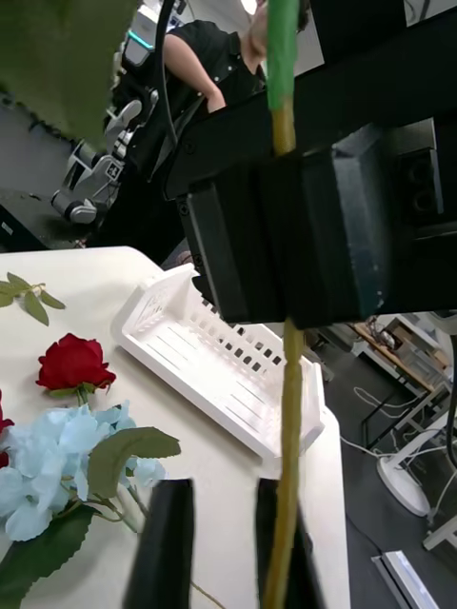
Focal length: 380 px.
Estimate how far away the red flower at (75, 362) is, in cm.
46.2
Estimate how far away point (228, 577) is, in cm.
40.0
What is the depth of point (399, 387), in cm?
432.2
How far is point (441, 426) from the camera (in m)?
2.78
